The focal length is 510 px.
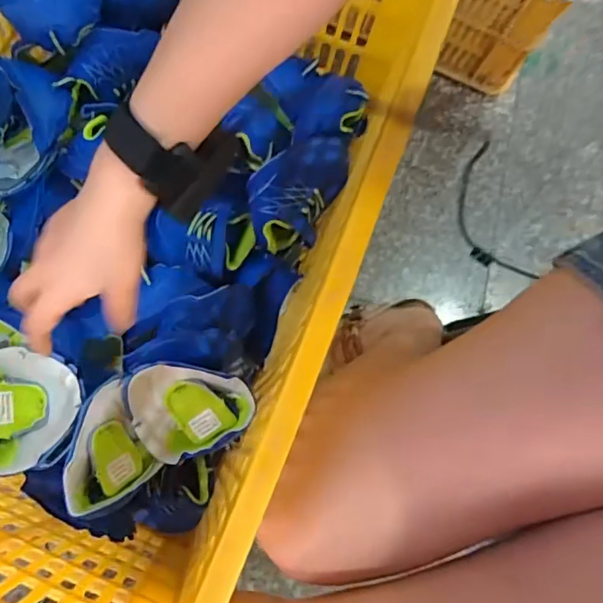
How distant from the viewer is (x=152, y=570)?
468 mm

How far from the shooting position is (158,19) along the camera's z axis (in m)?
0.597

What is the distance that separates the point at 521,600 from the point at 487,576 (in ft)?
0.071

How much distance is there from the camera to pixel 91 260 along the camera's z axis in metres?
0.314

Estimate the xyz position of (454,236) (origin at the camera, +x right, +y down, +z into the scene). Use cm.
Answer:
(22.3, -9.7, 83.0)

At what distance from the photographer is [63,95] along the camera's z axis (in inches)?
20.45

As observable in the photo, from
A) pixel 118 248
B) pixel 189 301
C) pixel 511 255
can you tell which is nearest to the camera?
pixel 118 248

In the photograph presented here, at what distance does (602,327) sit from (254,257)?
36.3 centimetres

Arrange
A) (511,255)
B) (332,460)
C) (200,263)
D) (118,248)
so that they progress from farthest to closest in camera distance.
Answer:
(511,255)
(200,263)
(332,460)
(118,248)

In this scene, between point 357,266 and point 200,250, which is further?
point 200,250

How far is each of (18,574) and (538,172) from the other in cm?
89.3

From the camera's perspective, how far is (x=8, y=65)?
0.488 m

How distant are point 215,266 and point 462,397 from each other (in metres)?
0.338

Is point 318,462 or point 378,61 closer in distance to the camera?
point 318,462

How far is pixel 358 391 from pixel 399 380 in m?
0.032

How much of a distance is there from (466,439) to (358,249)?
0.139m

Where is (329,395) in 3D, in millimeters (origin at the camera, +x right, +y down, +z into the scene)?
(20, 77, 421)

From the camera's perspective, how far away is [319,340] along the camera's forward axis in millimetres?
315

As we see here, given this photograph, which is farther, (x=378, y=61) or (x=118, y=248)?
(x=378, y=61)

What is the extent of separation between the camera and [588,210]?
87.7 centimetres

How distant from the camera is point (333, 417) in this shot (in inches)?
15.30

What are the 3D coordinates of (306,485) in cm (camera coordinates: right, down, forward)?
(0.1, 12.3, 34.2)

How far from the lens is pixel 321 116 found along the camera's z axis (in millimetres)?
574
